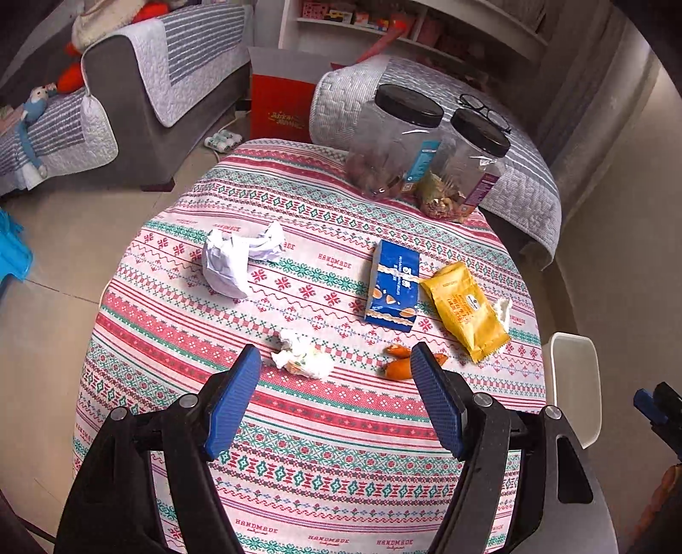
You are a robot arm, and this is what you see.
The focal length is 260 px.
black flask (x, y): Black flask not visible
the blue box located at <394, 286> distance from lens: 29 centimeters
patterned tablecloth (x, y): <324, 426>
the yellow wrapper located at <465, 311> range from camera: 28 centimeters
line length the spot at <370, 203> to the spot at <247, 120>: 79 centimeters
